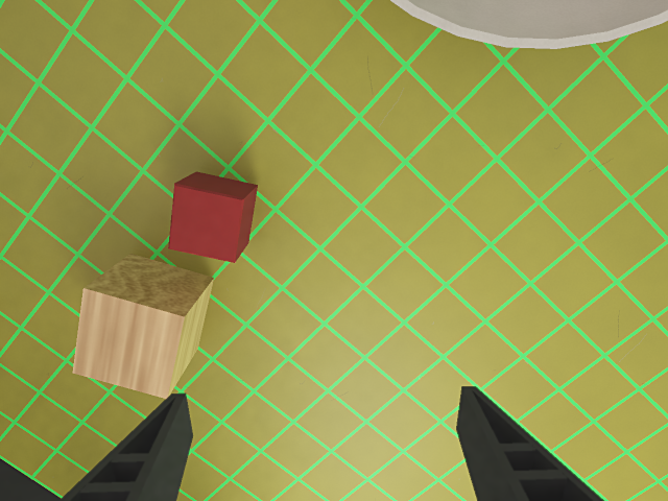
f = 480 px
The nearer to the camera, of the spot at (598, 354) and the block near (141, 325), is the block near (141, 325).
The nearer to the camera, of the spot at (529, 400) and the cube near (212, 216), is the cube near (212, 216).
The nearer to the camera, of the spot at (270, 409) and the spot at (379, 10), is the spot at (379, 10).
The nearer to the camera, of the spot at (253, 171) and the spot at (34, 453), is the spot at (253, 171).
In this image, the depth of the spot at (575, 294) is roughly 25 cm.
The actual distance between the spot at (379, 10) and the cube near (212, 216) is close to 12 cm.
